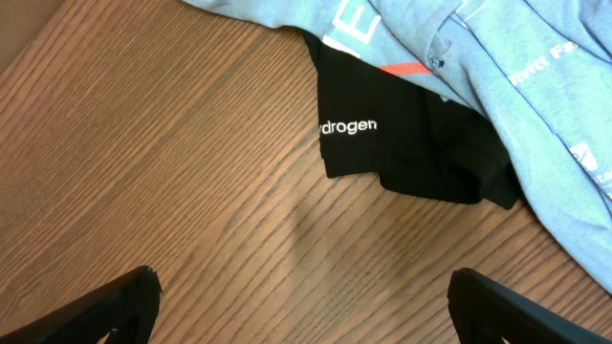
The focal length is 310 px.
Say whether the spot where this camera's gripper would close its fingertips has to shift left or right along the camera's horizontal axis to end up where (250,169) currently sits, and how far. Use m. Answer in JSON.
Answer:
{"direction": "left", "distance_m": 0.042}

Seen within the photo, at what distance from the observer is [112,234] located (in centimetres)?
26.5

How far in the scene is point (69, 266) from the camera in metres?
0.271

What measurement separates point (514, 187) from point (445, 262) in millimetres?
68

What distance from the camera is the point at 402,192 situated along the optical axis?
0.220 m

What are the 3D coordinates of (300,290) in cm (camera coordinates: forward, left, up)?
(23.4, 0.2, -9.0)

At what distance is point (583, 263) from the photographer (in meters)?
0.192

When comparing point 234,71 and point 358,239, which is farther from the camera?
point 234,71

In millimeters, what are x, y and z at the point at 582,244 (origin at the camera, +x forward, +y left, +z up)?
(190, -173, -46)

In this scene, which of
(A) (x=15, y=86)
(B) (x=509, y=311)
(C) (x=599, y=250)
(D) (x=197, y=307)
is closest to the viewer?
(B) (x=509, y=311)

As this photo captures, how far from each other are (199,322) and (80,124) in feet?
0.664

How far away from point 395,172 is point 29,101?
0.335 meters

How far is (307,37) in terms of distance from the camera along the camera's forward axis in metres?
0.236

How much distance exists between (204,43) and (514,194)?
260 mm

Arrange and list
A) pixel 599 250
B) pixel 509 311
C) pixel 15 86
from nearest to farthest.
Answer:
pixel 509 311 → pixel 599 250 → pixel 15 86

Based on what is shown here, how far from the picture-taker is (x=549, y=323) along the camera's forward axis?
0.060 metres

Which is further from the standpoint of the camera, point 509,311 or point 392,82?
point 392,82

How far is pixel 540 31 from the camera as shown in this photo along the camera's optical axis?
18.6 cm

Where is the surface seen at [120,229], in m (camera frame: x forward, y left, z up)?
(0.264, 0.156, -0.051)

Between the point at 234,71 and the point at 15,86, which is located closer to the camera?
the point at 234,71

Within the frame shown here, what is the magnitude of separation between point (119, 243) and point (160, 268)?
0.146ft

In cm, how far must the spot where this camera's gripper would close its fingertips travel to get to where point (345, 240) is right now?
13.9

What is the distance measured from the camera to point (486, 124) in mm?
196

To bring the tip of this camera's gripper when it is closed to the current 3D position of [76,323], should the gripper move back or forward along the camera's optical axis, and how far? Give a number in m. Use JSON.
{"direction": "back", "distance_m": 0.033}

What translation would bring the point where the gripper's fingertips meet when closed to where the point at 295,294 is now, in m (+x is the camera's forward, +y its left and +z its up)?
(0.139, 0.005, -0.059)

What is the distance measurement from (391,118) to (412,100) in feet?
0.062

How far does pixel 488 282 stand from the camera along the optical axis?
7.9 cm
